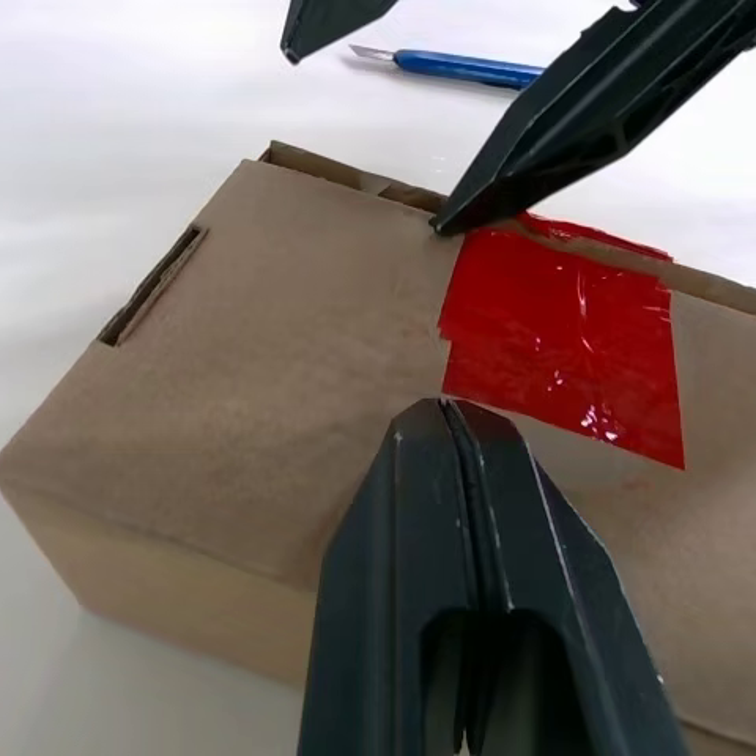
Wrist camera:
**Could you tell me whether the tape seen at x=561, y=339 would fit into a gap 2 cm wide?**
nope

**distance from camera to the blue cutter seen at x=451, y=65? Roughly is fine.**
about 29 cm

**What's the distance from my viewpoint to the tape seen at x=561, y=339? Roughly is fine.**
about 12 cm

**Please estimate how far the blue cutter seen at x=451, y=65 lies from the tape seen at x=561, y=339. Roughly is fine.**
about 22 cm

